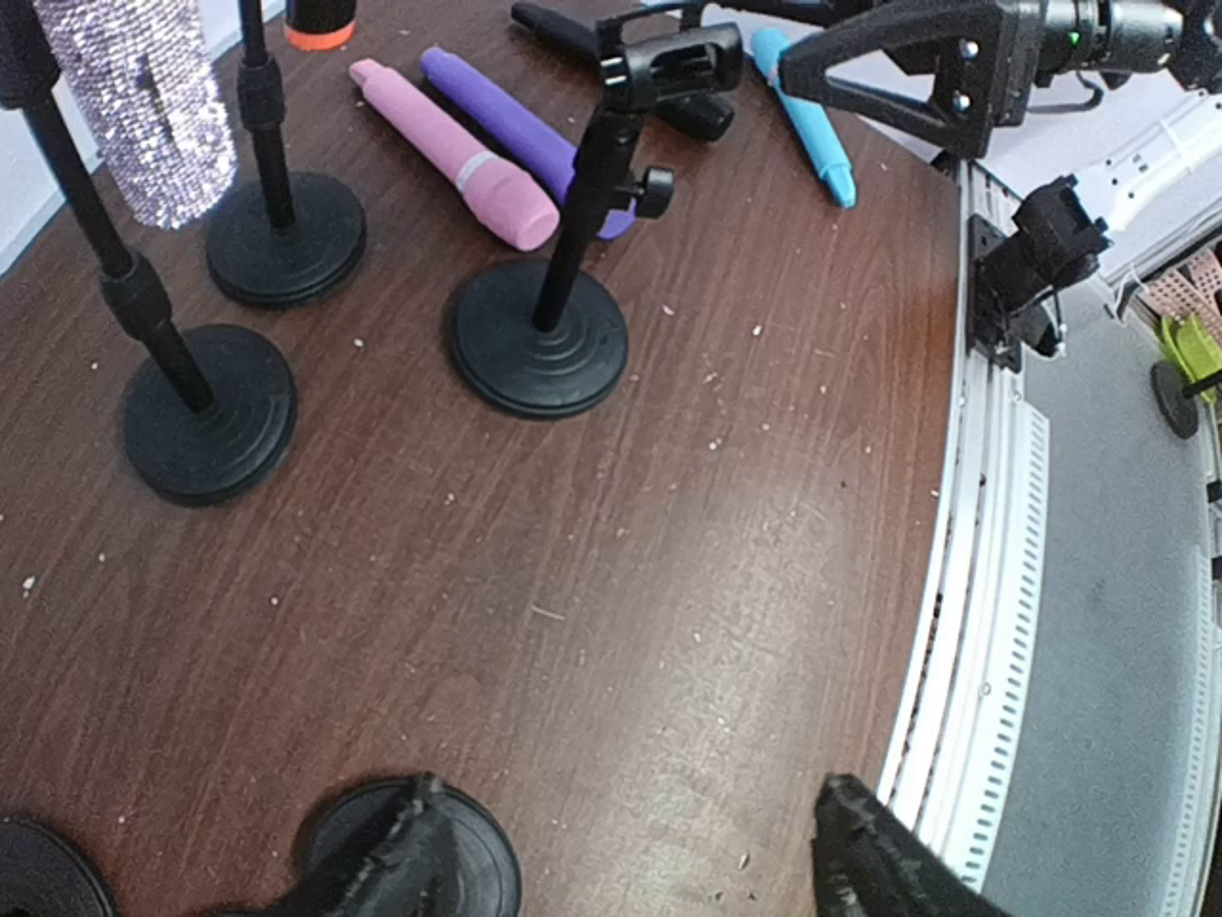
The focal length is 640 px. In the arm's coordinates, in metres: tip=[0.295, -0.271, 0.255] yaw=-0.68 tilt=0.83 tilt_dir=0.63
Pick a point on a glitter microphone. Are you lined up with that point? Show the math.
Glitter microphone: pixel (134, 58)
Spot straight below the gripper: (506, 742)
Error right in the picture ≈ -0.123 m
Error up in the picture ≈ 0.138 m
Picture right, in the arm's axes = (cos(yaw), sin(yaw)) = (cos(-0.68), sin(-0.68)) = (0.778, -0.629)
Picture up, in the arm's axes = (-sin(yaw), cos(yaw)) = (0.629, 0.778)
Move = error right × picture right + error up × picture up = -0.123 × (0.778, -0.629) + 0.138 × (0.629, 0.778) = (-0.009, 0.185) m
Goal = tip + move = (0.295, -0.271) + (-0.009, 0.185) = (0.286, -0.086) m
Length of the move = √((-0.009)² + 0.185²) = 0.185 m
Lined up (within 0.02 m)? 0.185 ≥ 0.02, so no
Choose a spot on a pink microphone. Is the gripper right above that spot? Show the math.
Pink microphone: pixel (503, 195)
Spot straight below the gripper: (506, 742)
Error right in the picture ≈ -0.031 m
Error up in the picture ≈ 0.320 m
Picture right, in the arm's axes = (cos(yaw), sin(yaw)) = (cos(-0.68), sin(-0.68)) = (0.778, -0.629)
Picture up, in the arm's axes = (-sin(yaw), cos(yaw)) = (0.629, 0.778)
Move = error right × picture right + error up × picture up = -0.031 × (0.778, -0.629) + 0.320 × (0.629, 0.778) = (0.177, 0.268) m
Goal = tip + move = (0.295, -0.271) + (0.177, 0.268) = (0.472, -0.003) m
Length of the move = √(0.177² + 0.268²) = 0.321 m
Lined up (within 0.02 m)? 0.321 ≥ 0.02, so no
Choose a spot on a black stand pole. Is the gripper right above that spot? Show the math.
Black stand pole: pixel (287, 237)
Spot straight below the gripper: (506, 742)
Error right in the picture ≈ -0.165 m
Error up in the picture ≈ 0.280 m
Picture right, in the arm's axes = (cos(yaw), sin(yaw)) = (cos(-0.68), sin(-0.68)) = (0.778, -0.629)
Picture up, in the arm's axes = (-sin(yaw), cos(yaw)) = (0.629, 0.778)
Move = error right × picture right + error up × picture up = -0.165 × (0.778, -0.629) + 0.280 × (0.629, 0.778) = (0.048, 0.322) m
Goal = tip + move = (0.295, -0.271) + (0.048, 0.322) = (0.343, 0.051) m
Length of the move = √(0.048² + 0.322²) = 0.326 m
Lined up (within 0.02 m)? 0.326 ≥ 0.02, so no
